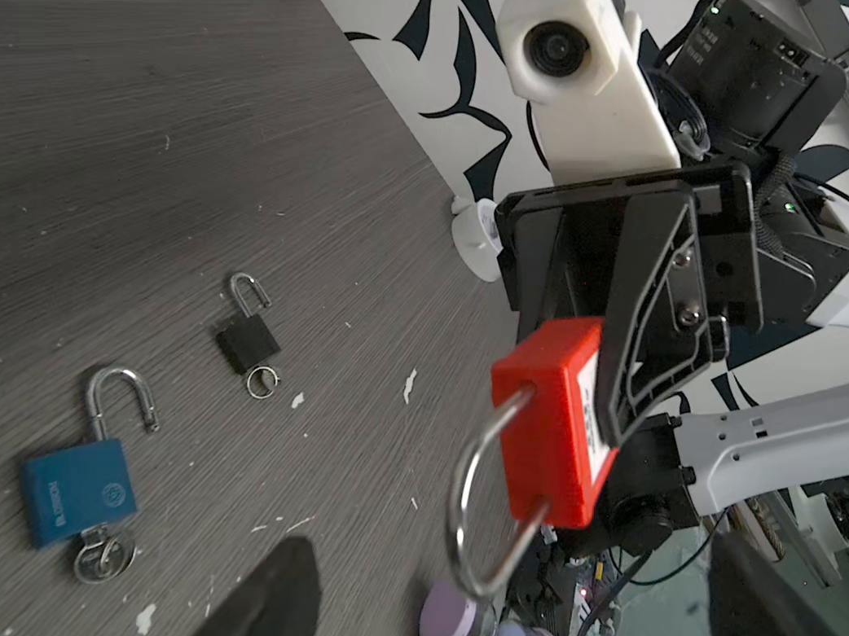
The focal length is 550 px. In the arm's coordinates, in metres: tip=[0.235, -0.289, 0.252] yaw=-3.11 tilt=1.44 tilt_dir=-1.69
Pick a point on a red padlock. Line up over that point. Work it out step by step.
Red padlock: at (551, 421)
Going straight down, the gripper lands: below the image
Offset right in the image ~ 0.014 m
Offset up in the image ~ 0.037 m
Image right, in the arm's axes = (cos(yaw), sin(yaw)) = (cos(-3.11), sin(-3.11)) = (-1.000, -0.032)
Image up, in the arm's axes = (-sin(yaw), cos(yaw)) = (0.032, -1.000)
Move = offset right * image right + offset up * image up = 0.014 * (-1.000, -0.032) + 0.037 * (0.032, -1.000) = (-0.013, -0.037) m
Goal = tip + move = (0.235, -0.289) + (-0.013, -0.037) = (0.222, -0.326) m
Distance to move = sqrt((-0.013)**2 + (-0.037)**2) = 0.039 m
Lined up before moving (within 0.02 m)? 0.039 >= 0.02, so no
